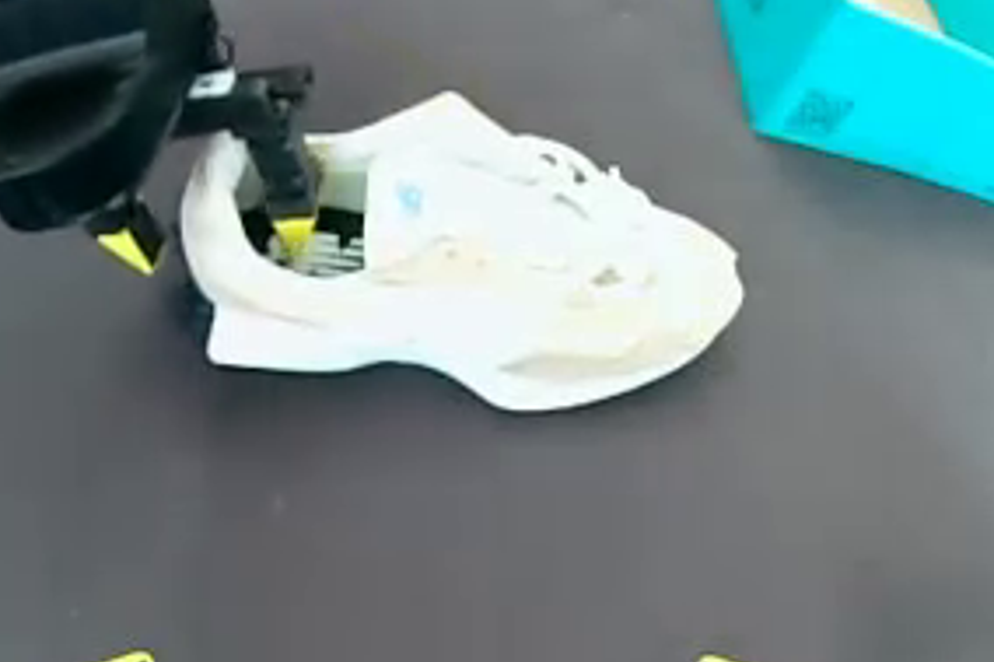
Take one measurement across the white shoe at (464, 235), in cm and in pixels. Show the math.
Physical size ≈ 12.5 cm
Endpoints: (443, 371), (484, 115)
Apparent size = √((484 - 443)² + (371 - 115)²) = 259 px
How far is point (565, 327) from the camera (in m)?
0.339
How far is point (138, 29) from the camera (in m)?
0.196
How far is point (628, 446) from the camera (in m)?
0.384
